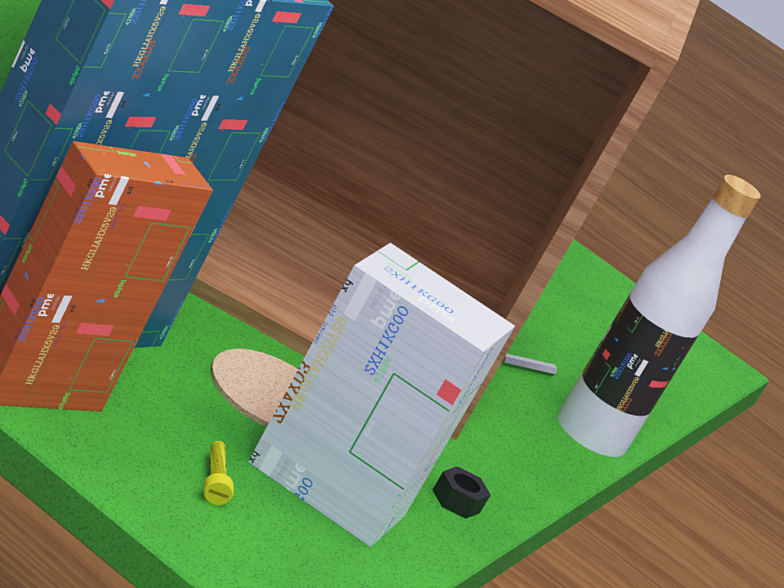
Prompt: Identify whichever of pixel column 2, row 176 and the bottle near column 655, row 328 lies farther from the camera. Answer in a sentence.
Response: The bottle near column 655, row 328 is more distant.

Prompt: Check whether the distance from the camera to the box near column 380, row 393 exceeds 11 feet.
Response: No

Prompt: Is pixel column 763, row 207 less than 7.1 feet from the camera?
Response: No

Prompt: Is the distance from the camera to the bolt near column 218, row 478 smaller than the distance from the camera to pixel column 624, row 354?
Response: Yes

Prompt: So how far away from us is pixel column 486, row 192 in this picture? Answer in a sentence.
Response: The camera is 6.2 feet from pixel column 486, row 192.

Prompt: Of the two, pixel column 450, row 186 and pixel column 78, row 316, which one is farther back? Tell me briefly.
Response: Looks like pixel column 450, row 186.

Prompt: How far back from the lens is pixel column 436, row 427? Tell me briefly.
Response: Close to 5.0 feet.

